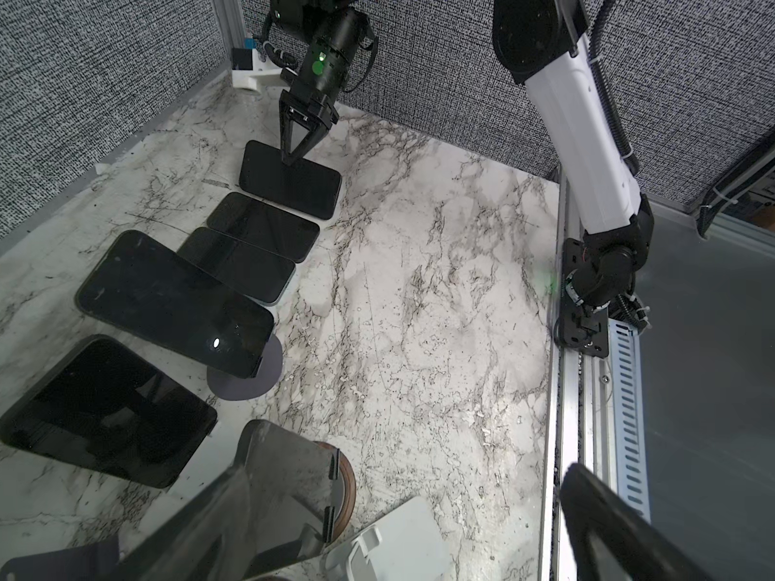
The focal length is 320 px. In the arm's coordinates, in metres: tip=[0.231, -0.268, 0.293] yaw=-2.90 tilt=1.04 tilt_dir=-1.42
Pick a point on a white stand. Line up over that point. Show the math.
White stand: at (397, 549)
Spot straight below the gripper: (356, 509)
Offset right in the image ≈ 0.041 m
Offset up in the image ≈ -0.032 m
Image right, in the arm's axes = (cos(yaw), sin(yaw)) = (cos(-2.90), sin(-2.90)) = (-0.971, -0.239)
Image up, in the arm's axes = (-sin(yaw), cos(yaw)) = (0.239, -0.971)
Move = offset right × image right + offset up × image up = 0.041 × (-0.971, -0.239) + (-0.032) × (0.239, -0.971) = (-0.047, 0.021) m
New position = tip + move = (0.231, -0.268) + (-0.047, 0.021) = (0.184, -0.247) m
Length of the move = √((-0.047)² + 0.021²) = 0.051 m
Lined up before the move (within 0.02 m)? 0.051 ≥ 0.02, so no
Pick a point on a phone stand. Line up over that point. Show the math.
Phone stand: at (232, 388)
Spot straight below the gripper: (356, 509)
Offset right in the image ≈ -0.147 m
Offset up in the image ≈ 0.110 m
Image right, in the arm's axes = (cos(yaw), sin(yaw)) = (cos(-2.90), sin(-2.90)) = (-0.971, -0.239)
Image up, in the arm's axes = (-sin(yaw), cos(yaw)) = (0.239, -0.971)
Move = offset right × image right + offset up × image up = -0.147 × (-0.971, -0.239) + 0.110 × (0.239, -0.971) = (0.169, -0.072) m
New position = tip + move = (0.231, -0.268) + (0.169, -0.072) = (0.400, -0.340) m
Length of the move = √(0.169² + (-0.072)²) = 0.184 m
Lined up before the move (within 0.02 m)? 0.184 ≥ 0.02, so no
